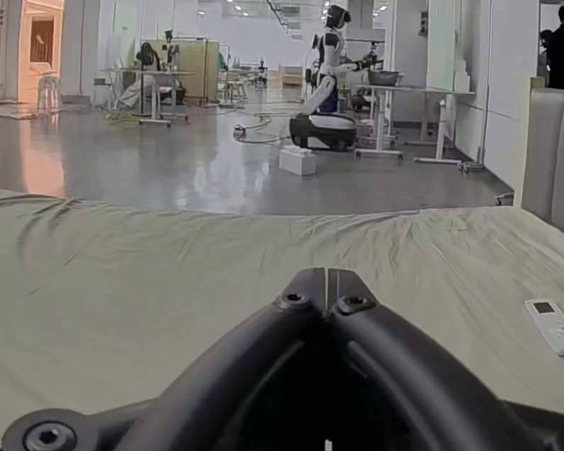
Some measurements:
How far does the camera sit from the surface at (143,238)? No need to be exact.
~88cm.
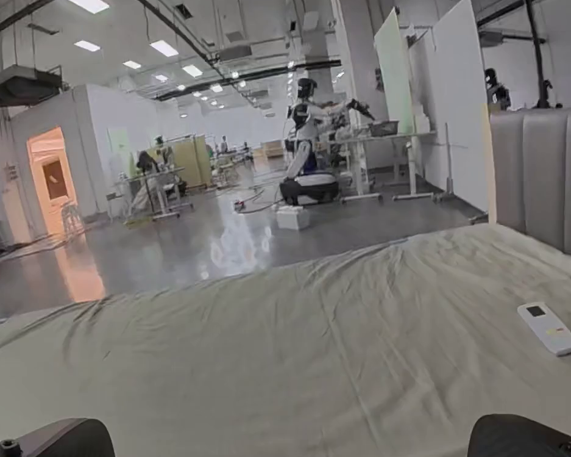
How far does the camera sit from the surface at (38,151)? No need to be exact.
~622cm.
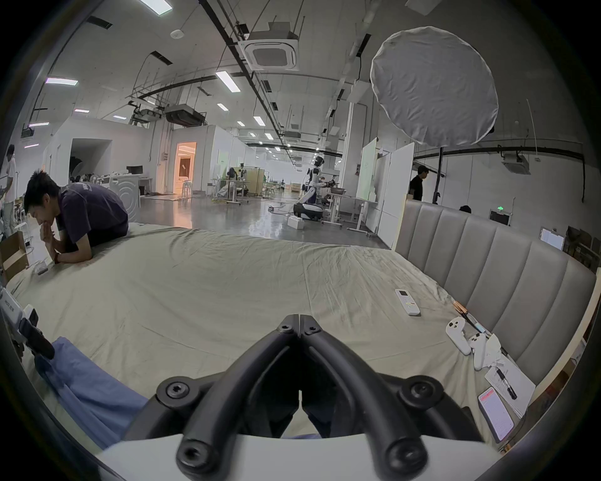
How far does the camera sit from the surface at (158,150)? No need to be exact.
~490cm.
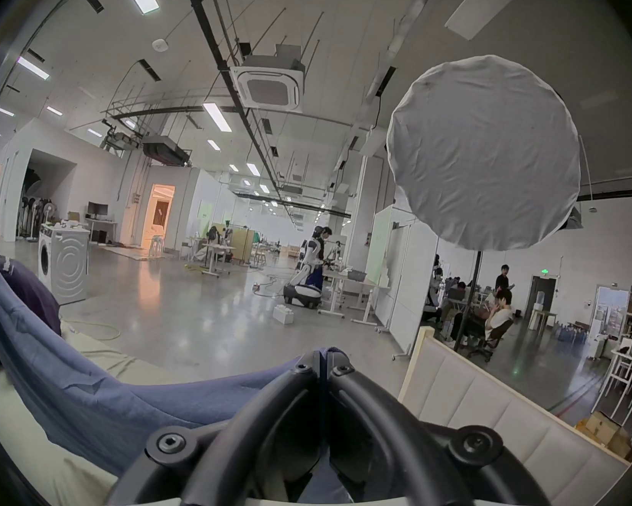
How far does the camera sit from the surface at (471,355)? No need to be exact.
~255cm.
